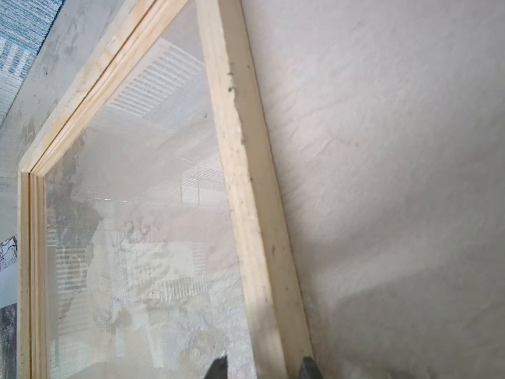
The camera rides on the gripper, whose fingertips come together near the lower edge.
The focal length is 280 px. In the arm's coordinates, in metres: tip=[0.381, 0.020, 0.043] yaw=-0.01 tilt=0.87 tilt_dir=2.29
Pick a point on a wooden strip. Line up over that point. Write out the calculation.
Wooden strip: at (271, 284)
Spot straight below the gripper: (267, 373)
Offset right in the picture ≈ 0.001 m
Offset up in the picture ≈ 0.030 m
Picture right, in the arm's axes = (cos(yaw), sin(yaw)) = (cos(-0.01), sin(-0.01)) = (1.000, -0.010)
Picture up, in the arm's axes = (-sin(yaw), cos(yaw)) = (0.010, 1.000)
Move = offset right * picture right + offset up * picture up = 0.001 * (1.000, -0.010) + 0.030 * (0.010, 1.000) = (0.001, 0.030) m
New position = tip + move = (0.381, 0.020) + (0.001, 0.030) = (0.382, 0.050) m
Distance to move = sqrt(0.001^2 + 0.030^2) = 0.030 m
Lined up already (within 0.02 m)? 0.030 >= 0.02, so no
